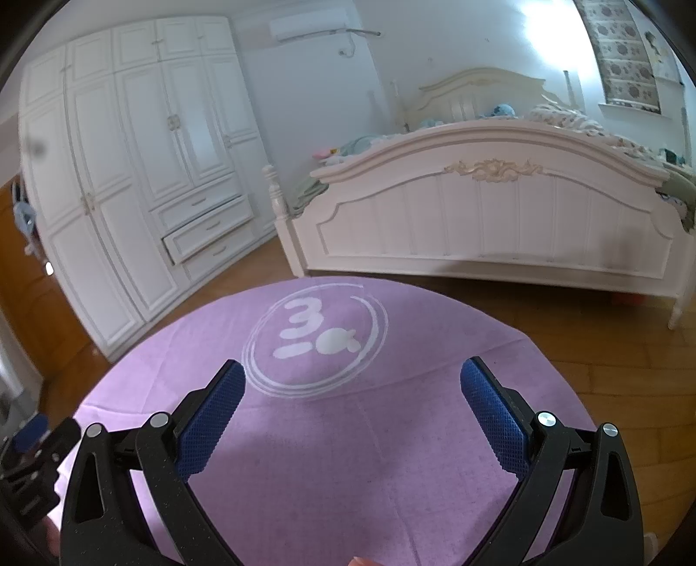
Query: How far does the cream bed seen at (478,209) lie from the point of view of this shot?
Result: Maybe 78.6 centimeters.
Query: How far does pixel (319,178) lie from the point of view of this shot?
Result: 101.0 centimeters or so.
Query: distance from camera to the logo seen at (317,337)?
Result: That's 24.9 centimeters.
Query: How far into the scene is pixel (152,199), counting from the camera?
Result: 150.3 centimeters, roughly.
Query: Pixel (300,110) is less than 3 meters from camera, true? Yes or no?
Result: Yes.
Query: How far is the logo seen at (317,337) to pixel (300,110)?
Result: That's roughly 280.1 centimeters.
